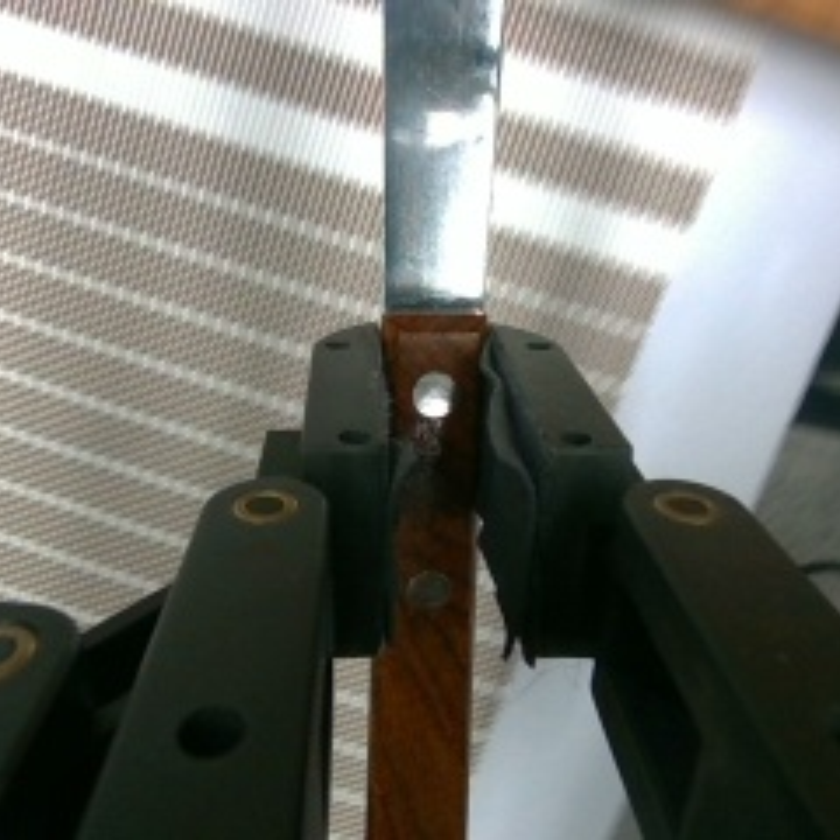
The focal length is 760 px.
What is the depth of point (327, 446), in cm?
8.0
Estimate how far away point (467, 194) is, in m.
0.096
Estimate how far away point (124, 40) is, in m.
0.157
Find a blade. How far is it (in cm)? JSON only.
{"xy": [425, 201], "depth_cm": 9.6}
